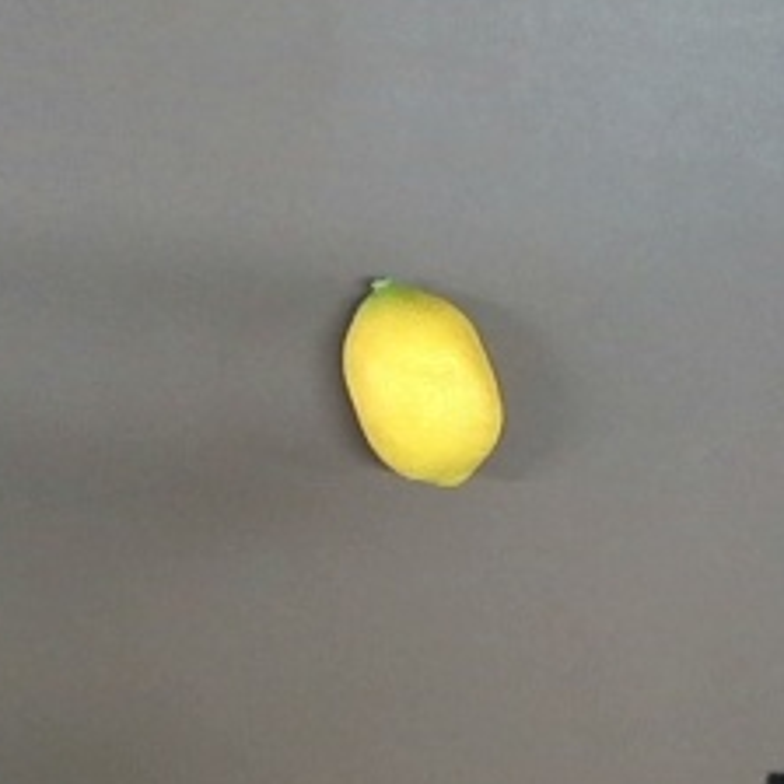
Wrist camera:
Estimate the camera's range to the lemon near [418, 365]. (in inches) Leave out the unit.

21.7

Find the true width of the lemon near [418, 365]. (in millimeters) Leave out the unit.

58

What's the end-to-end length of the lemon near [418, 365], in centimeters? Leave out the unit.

9.0

